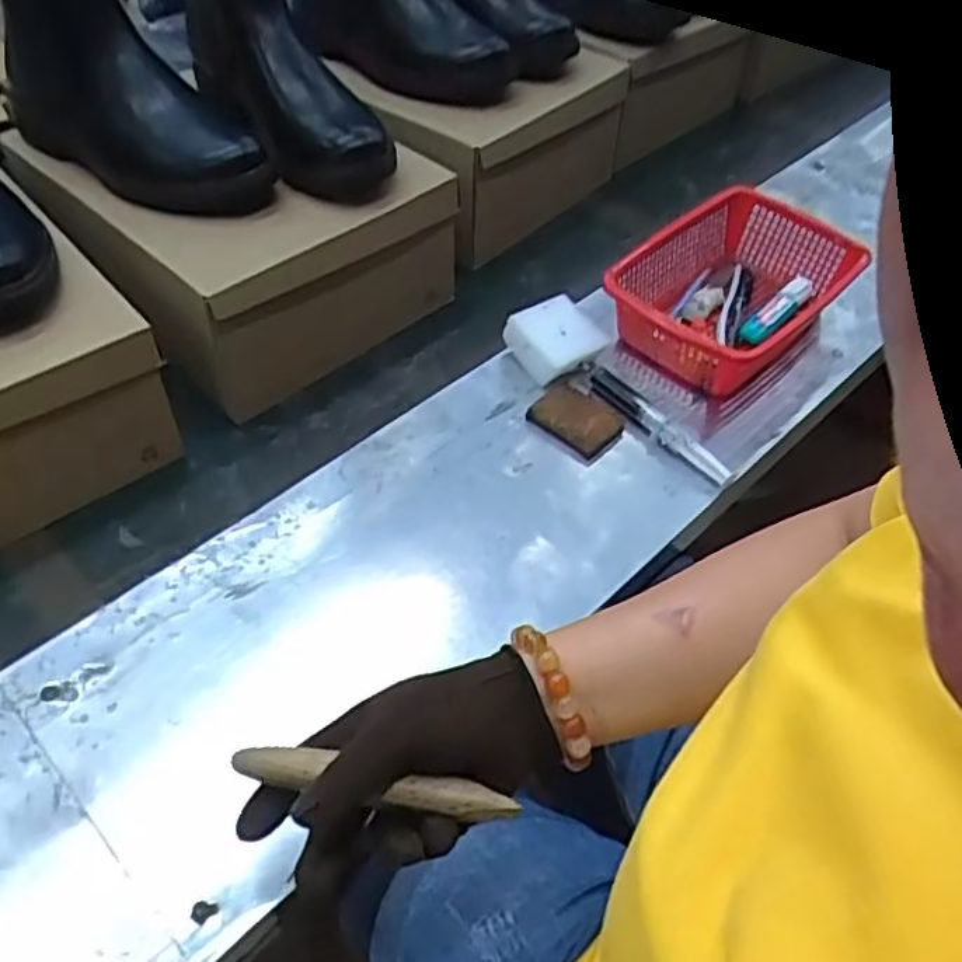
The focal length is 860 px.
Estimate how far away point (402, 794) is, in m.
0.387
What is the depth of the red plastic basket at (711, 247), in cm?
76.2
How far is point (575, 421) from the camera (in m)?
0.685
